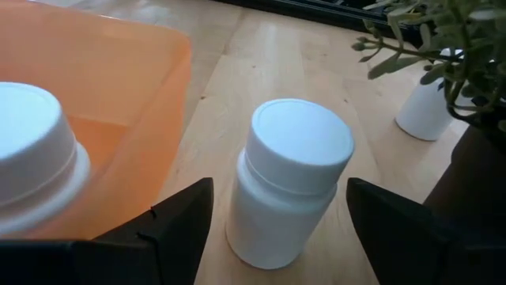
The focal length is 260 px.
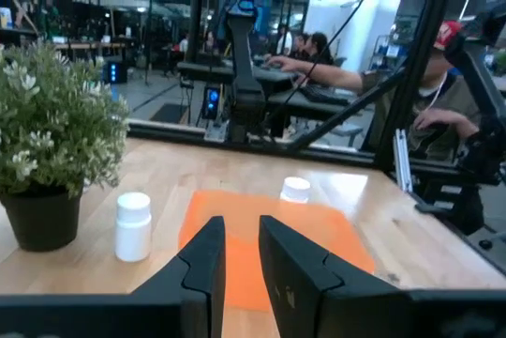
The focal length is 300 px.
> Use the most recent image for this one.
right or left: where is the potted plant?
left
